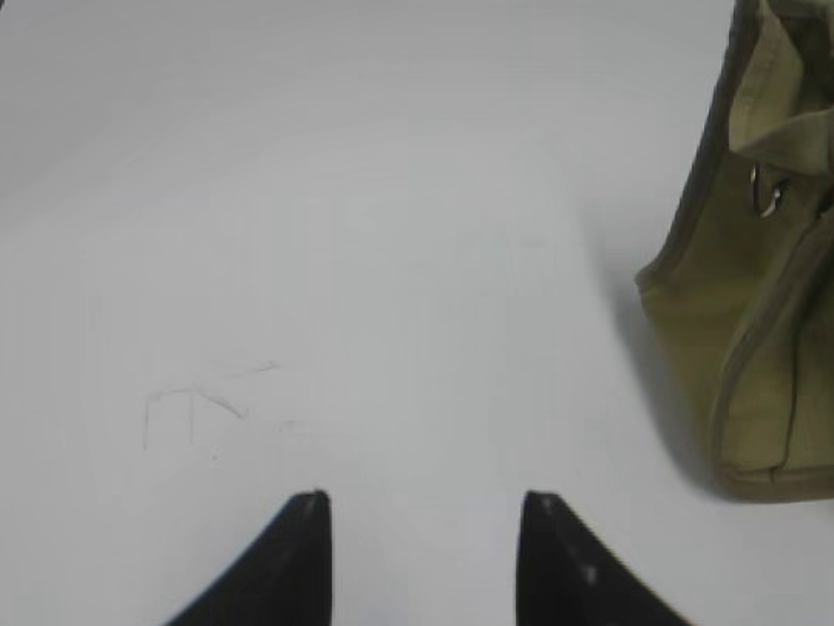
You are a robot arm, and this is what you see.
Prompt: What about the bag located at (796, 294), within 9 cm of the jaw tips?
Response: No.

